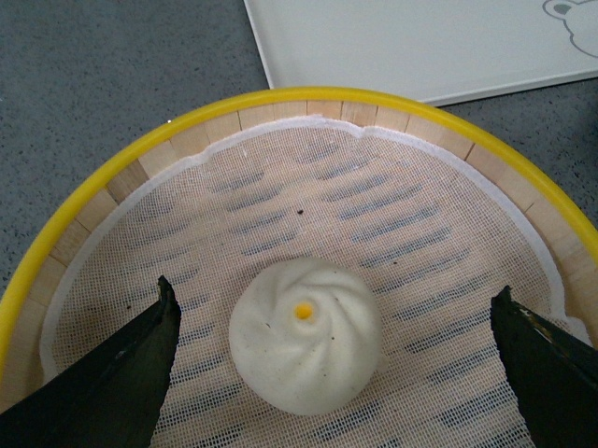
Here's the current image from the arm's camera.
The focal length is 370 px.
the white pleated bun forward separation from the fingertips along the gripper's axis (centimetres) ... 1.1
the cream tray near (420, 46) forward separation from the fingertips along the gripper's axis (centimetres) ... 26.3
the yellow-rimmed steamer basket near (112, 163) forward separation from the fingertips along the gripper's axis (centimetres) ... 7.4
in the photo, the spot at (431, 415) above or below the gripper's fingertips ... below
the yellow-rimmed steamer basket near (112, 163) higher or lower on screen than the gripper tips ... higher
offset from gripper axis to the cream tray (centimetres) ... right 9.3, up 4.8
